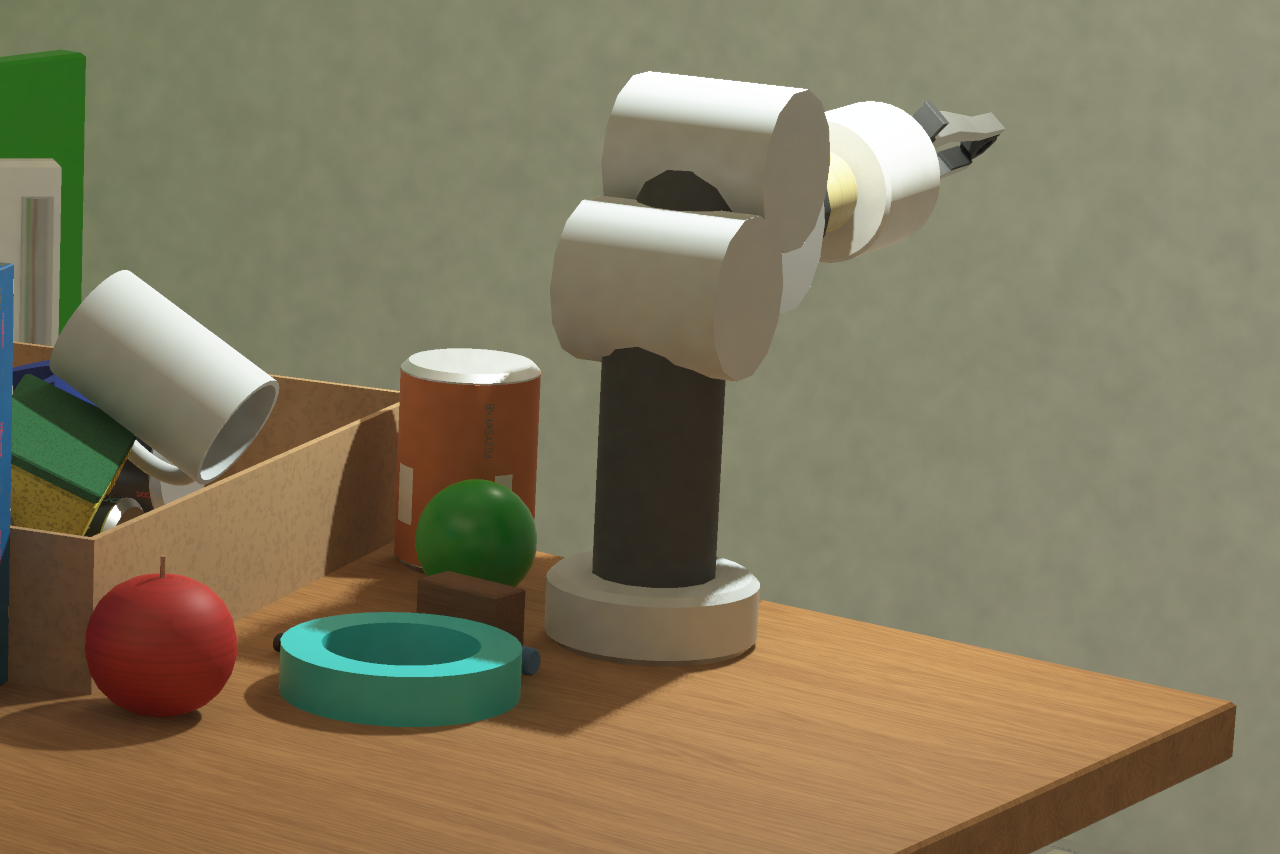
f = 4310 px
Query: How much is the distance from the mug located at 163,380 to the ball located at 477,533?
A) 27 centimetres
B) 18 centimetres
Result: B)
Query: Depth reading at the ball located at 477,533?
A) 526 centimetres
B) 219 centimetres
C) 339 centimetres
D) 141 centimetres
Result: B)
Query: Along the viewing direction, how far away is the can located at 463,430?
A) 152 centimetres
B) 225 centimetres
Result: B)
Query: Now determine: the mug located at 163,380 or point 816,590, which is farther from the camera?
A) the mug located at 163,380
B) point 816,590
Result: B)
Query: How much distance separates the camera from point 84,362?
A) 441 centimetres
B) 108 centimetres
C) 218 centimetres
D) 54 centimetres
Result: C)
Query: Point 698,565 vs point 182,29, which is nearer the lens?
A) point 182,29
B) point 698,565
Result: B)
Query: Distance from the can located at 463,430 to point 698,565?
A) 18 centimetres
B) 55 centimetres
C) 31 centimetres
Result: A)
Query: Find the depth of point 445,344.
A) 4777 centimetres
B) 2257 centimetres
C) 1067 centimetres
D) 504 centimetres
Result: D)
